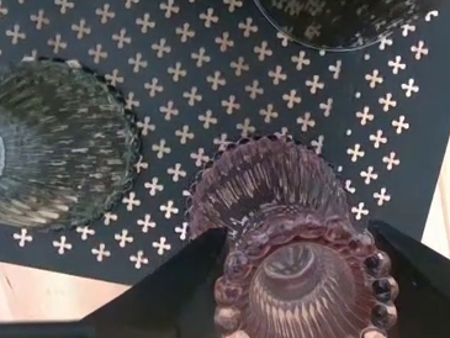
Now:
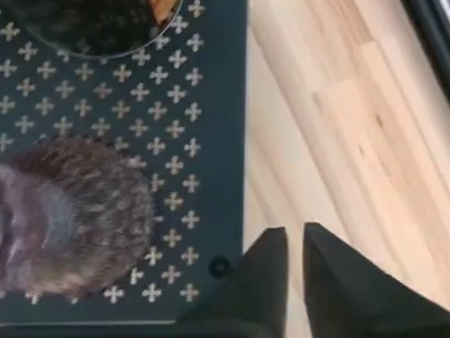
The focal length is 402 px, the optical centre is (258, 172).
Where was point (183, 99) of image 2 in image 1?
[392, 109]
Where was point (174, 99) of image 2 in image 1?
[384, 107]
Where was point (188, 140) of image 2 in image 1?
[388, 152]
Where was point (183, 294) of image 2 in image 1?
hidden
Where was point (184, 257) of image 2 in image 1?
hidden
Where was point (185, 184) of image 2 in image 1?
[375, 196]
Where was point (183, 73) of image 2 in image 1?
[398, 81]
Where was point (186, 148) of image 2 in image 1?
[385, 160]
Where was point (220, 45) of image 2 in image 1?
[443, 57]
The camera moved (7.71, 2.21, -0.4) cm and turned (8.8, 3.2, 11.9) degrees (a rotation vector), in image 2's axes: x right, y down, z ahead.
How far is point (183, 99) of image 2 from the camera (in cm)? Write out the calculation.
Same point in image 1: (392, 109)
Lens distortion: small
Corrected for the turn = (392, 109) rotated by (-8.8, -3.2, -11.9) degrees = (357, 148)
Disparity in x = 357 - 183 = 174 px
Pixels from centre = 357 - 258 = 99 px
Depth = (focal length · move right - pixels from centre · move ahead) / disparity = (402 · 7.71 - 99 · (-0.4)) / 174 = (3099.42 - (-39.6)) / 174 = 3139.02 / 174 = 18.0 cm
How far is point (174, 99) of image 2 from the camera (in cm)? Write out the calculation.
Same point in image 1: (384, 107)
Lens distortion: small
Corrected for the turn = (384, 107) rotated by (-8.8, -3.2, -11.9) degrees = (349, 148)
Disparity in x = 349 - 174 = 175 px
Pixels from centre = 349 - 258 = 91 px
Depth = (focal length · move right - pixels from centre · move ahead) / disparity = (402 · 7.71 - 91 · (-0.4)) / 175 = (3099.42 - (-36.4)) / 175 = 3135.82 / 175 = 17.9 cm
